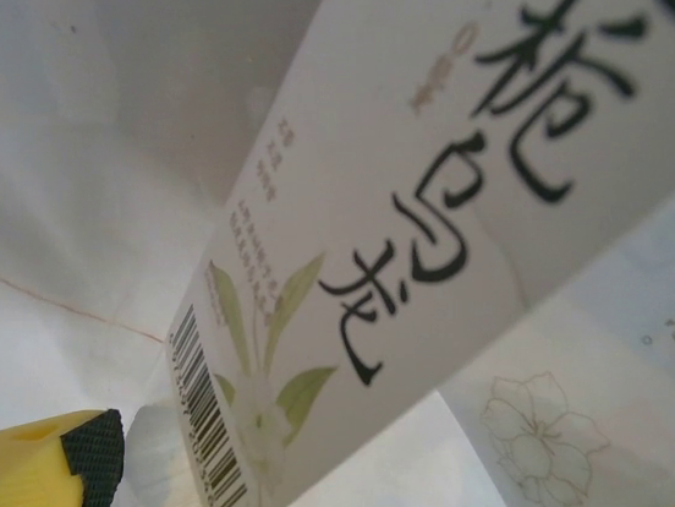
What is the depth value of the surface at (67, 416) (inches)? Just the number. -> 3.4
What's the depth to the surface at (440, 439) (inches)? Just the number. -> 5.5
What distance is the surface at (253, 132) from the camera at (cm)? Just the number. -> 7.8
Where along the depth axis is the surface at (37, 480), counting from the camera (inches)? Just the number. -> 2.8
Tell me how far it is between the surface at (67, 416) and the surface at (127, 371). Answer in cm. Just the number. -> 4.2
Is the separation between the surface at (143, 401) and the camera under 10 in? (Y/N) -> Y
